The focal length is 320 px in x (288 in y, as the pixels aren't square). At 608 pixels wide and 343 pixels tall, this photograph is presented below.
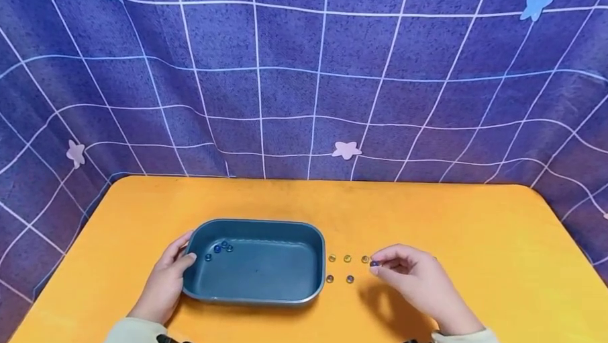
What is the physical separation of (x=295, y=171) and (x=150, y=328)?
430 mm

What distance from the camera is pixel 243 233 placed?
633mm

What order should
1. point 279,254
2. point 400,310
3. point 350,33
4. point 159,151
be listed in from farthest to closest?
point 159,151 > point 279,254 > point 400,310 > point 350,33

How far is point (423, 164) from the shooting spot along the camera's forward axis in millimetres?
719

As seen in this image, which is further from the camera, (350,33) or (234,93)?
(234,93)

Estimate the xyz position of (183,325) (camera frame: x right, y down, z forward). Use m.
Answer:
(-0.197, 0.279, 0.522)

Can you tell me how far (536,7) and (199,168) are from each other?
688 millimetres

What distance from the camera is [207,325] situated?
0.52 metres

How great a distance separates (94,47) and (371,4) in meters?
0.45

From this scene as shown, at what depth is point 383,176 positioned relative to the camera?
0.76 meters

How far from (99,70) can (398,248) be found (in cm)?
59.9

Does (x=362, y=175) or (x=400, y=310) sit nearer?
(x=400, y=310)

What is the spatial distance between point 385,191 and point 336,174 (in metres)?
0.12

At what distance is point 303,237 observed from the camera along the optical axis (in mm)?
628

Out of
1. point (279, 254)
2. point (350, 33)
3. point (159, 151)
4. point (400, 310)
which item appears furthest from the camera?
point (159, 151)

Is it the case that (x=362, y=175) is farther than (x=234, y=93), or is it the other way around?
(x=362, y=175)

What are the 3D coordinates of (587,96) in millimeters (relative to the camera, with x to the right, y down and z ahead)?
(501, -148, 585)

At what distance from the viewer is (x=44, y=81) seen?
1.815 feet

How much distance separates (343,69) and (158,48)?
301 mm

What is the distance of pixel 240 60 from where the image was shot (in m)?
0.52

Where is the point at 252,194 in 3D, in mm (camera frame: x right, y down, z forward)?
(-120, 59, 740)

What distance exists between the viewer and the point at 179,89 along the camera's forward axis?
0.57 m

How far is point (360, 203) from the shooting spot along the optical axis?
28.47 inches
